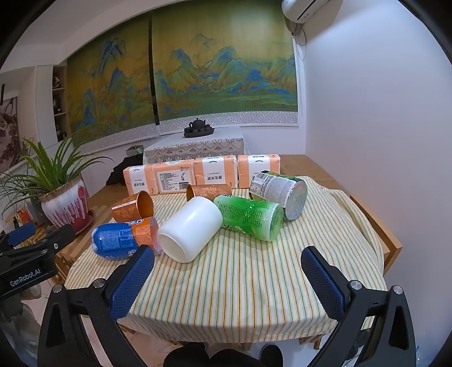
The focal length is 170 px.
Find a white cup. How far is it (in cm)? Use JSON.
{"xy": [190, 229], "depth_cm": 24.2}
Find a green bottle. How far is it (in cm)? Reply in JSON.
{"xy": [250, 216], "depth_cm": 27.4}
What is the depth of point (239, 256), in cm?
26.8
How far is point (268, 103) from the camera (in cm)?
156.1
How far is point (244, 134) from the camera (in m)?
1.73
